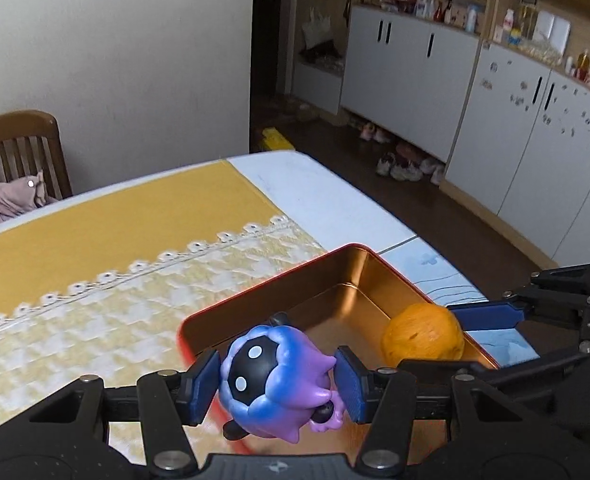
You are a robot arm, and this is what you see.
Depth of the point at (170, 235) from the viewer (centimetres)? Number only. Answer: 40
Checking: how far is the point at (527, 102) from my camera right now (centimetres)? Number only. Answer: 139
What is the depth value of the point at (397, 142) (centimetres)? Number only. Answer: 238
